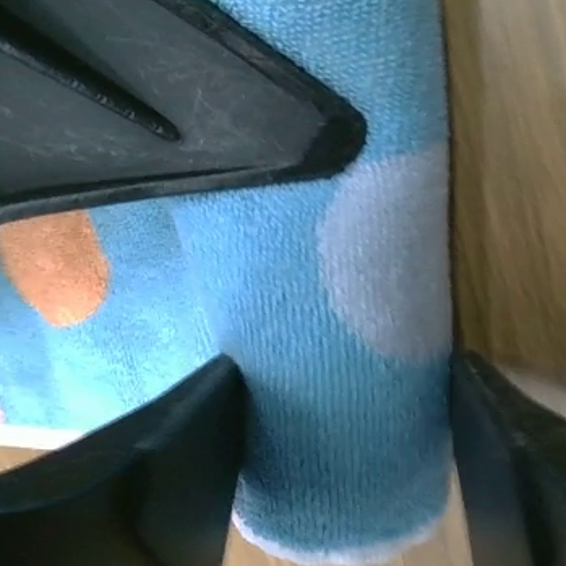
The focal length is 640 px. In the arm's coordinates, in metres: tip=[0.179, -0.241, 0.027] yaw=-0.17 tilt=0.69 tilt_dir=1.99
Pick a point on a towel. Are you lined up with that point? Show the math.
Towel: at (313, 281)
Spot straight below the gripper: (349, 358)
Offset right in the image ≈ 0.000 m
Offset up in the image ≈ 0.023 m
Image right, in the arm's axes = (cos(yaw), sin(yaw)) = (cos(-0.17), sin(-0.17)) = (0.986, -0.169)
Image up, in the arm's axes = (-sin(yaw), cos(yaw)) = (0.169, 0.986)
Move = offset right * image right + offset up * image up = 0.000 * (0.986, -0.169) + 0.023 * (0.169, 0.986) = (0.004, 0.023) m
New position = tip + move = (0.179, -0.241) + (0.004, 0.023) = (0.183, -0.218) m
Distance to move = sqrt(0.004^2 + 0.023^2) = 0.023 m
Lined up (within 0.02 m)? 0.023 >= 0.02, so no
